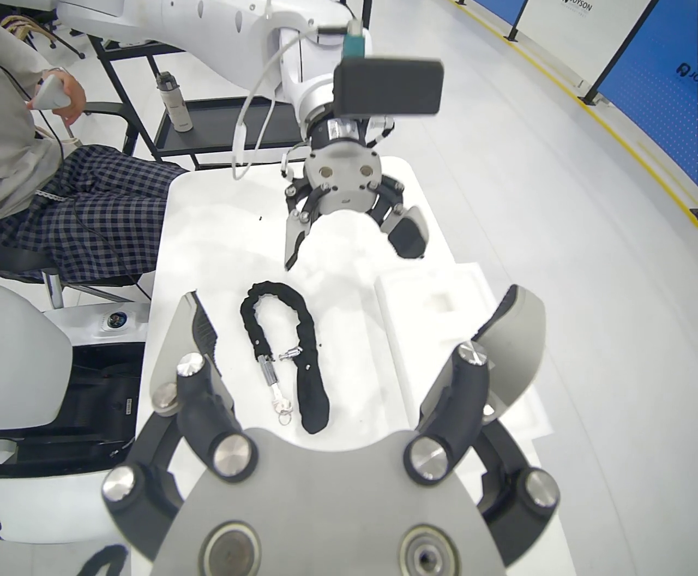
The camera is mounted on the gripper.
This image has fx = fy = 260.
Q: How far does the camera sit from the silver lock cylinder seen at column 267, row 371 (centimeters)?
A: 42.2 cm
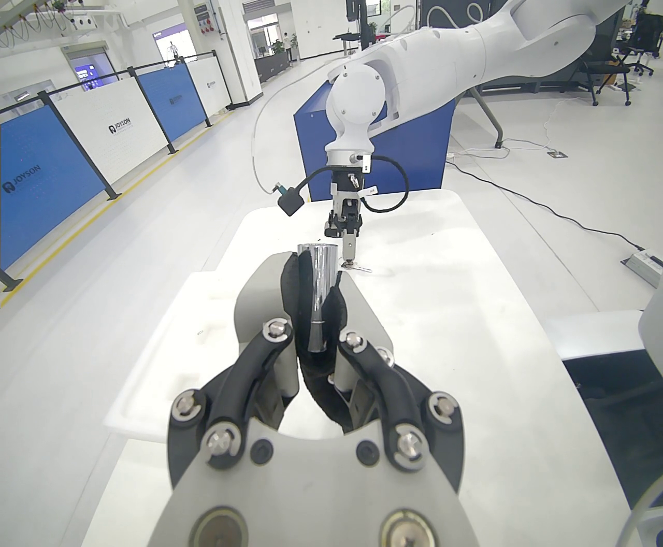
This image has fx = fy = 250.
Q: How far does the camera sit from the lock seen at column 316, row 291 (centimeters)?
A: 11.2 cm
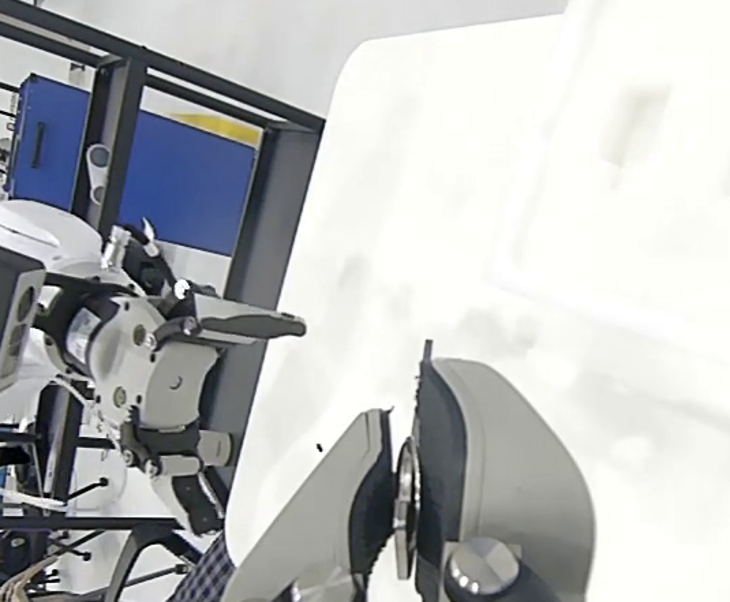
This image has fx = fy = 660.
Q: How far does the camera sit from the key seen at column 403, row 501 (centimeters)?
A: 11.0 cm
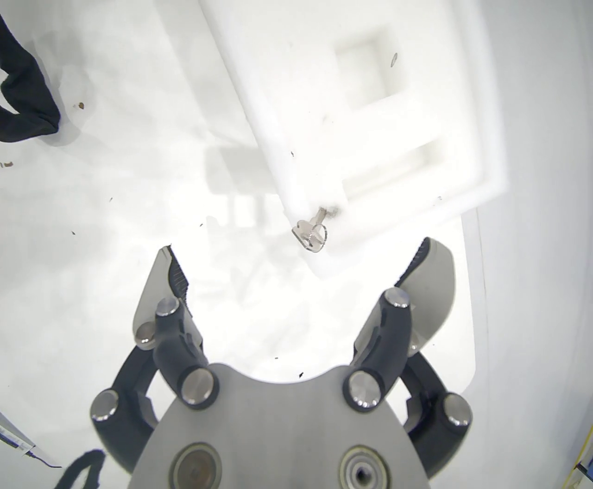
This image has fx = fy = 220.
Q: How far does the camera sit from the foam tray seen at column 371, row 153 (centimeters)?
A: 18.2 cm
